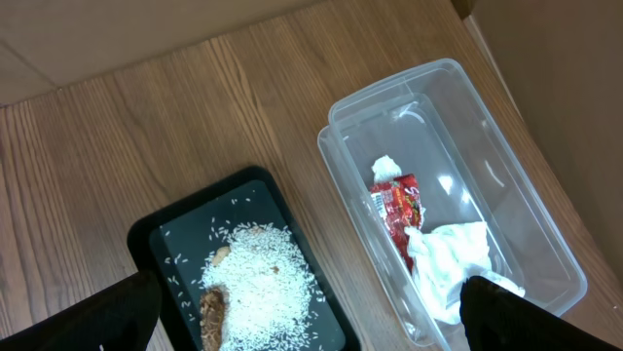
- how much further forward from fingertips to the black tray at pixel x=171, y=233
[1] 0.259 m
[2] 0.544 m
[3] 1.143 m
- 1
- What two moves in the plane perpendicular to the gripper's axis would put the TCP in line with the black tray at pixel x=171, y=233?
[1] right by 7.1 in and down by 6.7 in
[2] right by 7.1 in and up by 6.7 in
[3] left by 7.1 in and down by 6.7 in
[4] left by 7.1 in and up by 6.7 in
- 3
